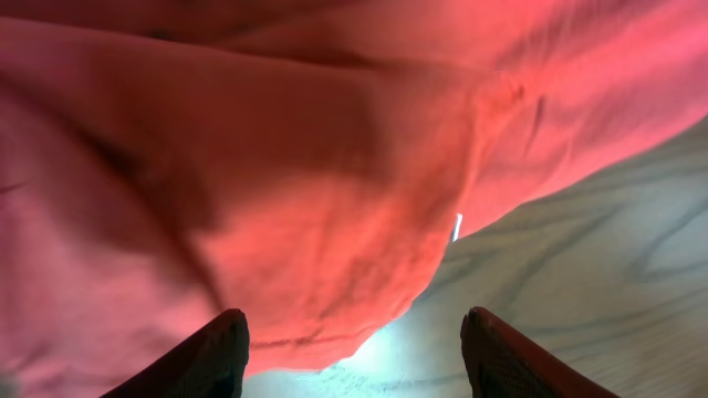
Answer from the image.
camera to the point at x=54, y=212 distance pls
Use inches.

4.7 inches

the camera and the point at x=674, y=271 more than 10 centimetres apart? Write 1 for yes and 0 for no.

1

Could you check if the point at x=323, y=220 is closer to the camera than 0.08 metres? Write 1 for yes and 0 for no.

0

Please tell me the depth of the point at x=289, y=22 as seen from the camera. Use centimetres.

13.0 centimetres

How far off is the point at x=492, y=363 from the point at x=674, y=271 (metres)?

0.231 metres

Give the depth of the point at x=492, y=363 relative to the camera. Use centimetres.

7.7 centimetres

